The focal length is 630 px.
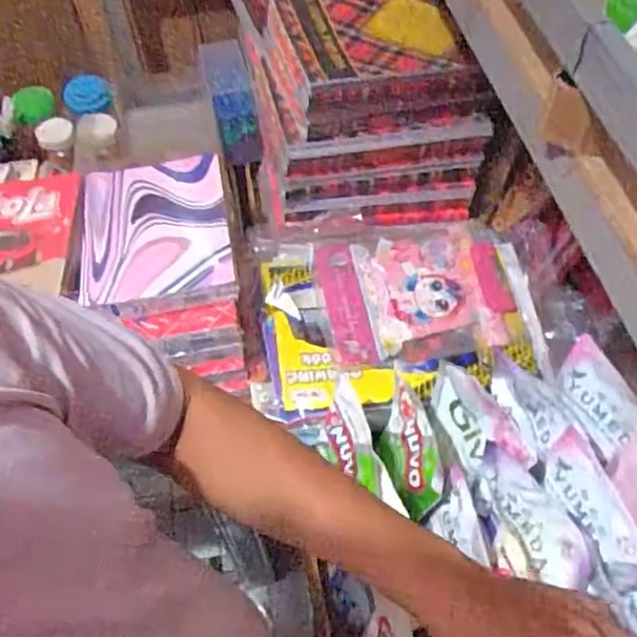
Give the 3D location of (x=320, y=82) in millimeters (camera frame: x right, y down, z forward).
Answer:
(2, -247, 664)

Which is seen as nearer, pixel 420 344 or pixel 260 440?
pixel 260 440

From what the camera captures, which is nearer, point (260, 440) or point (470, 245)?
point (260, 440)

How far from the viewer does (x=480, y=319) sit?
2.462ft

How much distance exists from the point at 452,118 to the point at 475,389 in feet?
1.08

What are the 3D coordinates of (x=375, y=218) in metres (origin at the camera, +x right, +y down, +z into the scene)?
(0.071, -0.124, 0.784)

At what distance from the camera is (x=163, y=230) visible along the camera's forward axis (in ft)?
2.31

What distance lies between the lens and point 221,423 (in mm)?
472

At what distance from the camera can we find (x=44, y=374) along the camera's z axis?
1.132 feet

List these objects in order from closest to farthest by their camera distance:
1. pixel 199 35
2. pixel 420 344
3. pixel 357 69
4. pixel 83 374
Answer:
1. pixel 83 374
2. pixel 357 69
3. pixel 420 344
4. pixel 199 35

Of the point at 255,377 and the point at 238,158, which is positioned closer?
the point at 255,377

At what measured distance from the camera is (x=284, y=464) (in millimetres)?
461

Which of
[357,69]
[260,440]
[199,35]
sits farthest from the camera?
[199,35]

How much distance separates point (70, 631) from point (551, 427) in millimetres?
456

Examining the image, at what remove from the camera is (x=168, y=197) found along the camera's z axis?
2.409 ft

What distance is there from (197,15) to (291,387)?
58.3 centimetres

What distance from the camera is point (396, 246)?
2.581 feet

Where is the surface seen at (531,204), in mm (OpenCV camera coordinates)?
(264, -141, 786)

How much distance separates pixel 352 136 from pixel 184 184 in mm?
203

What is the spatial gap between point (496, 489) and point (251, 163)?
1.952 ft

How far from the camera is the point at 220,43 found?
920mm

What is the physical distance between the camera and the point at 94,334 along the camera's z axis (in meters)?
0.40

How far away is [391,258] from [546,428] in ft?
0.92
